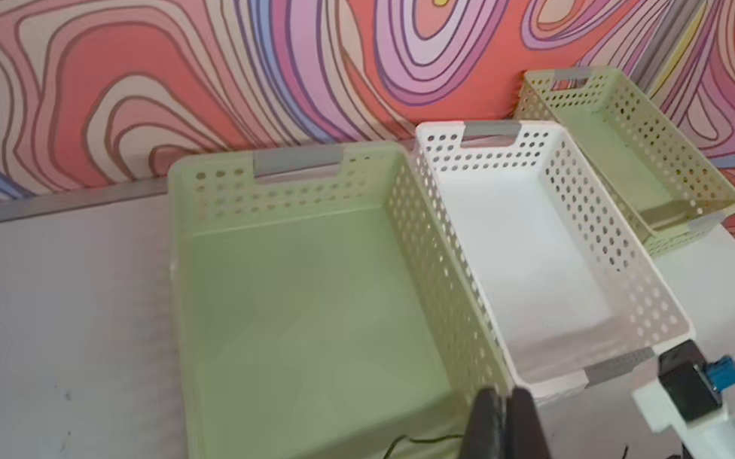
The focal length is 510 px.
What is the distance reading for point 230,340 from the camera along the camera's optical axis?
47.8 cm

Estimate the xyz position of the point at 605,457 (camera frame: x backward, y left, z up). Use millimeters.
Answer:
(-458, -216, -193)

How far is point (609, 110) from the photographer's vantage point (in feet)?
2.528

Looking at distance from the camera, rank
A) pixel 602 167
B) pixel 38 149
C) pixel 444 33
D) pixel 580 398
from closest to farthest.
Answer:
1. pixel 580 398
2. pixel 38 149
3. pixel 444 33
4. pixel 602 167

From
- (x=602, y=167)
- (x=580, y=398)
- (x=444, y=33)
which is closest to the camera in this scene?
(x=580, y=398)

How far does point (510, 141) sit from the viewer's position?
0.622 m

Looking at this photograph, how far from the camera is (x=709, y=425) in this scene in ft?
0.918

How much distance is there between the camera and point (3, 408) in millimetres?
440

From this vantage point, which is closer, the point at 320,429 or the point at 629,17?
the point at 320,429

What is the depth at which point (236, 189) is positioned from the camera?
51.2 cm

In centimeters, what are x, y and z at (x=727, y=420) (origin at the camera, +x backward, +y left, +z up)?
(-27.5, -20.9, -10.7)

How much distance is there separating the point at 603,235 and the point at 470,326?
228 millimetres

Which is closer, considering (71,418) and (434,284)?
(71,418)

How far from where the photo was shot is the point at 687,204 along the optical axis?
0.670 m

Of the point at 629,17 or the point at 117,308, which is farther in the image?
the point at 629,17

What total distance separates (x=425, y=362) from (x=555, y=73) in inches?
17.61

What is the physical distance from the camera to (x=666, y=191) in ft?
2.279

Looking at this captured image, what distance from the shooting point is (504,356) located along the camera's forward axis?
1.342ft

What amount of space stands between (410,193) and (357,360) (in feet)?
0.496

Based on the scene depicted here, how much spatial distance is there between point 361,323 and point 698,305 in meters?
0.417

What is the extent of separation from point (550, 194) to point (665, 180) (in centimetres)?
22.2

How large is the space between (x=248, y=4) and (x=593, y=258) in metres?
0.453

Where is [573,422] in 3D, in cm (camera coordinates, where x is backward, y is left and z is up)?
(-47.4, -19.4, -16.8)
